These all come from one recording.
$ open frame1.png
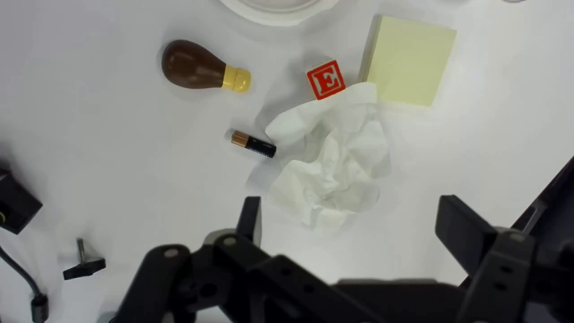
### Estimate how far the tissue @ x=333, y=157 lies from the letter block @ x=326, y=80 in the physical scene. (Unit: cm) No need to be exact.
9

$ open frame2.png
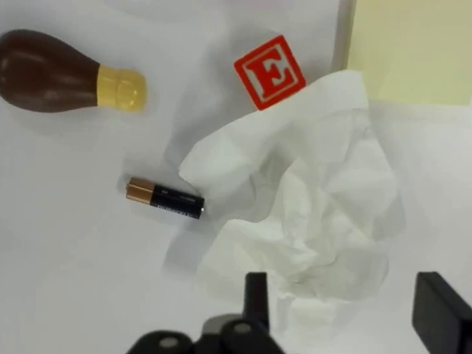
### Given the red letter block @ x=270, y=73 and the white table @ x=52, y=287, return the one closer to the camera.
red letter block

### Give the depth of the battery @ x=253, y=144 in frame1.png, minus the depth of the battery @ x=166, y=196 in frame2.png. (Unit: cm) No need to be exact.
5

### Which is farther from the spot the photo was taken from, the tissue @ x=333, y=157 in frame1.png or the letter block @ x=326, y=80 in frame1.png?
tissue

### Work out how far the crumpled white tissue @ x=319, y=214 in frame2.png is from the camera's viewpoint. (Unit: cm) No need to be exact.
31

